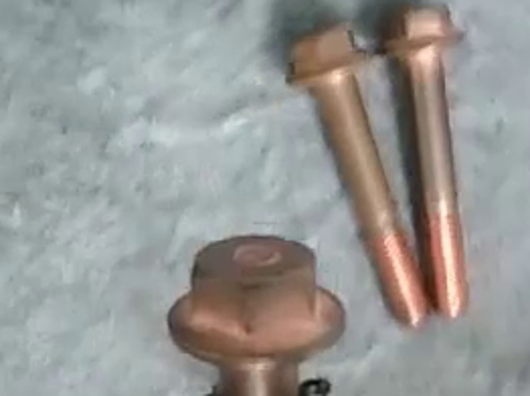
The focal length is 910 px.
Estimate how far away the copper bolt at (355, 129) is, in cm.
21.9
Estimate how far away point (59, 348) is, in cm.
21.6
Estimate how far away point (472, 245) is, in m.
0.23
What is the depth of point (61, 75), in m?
0.20
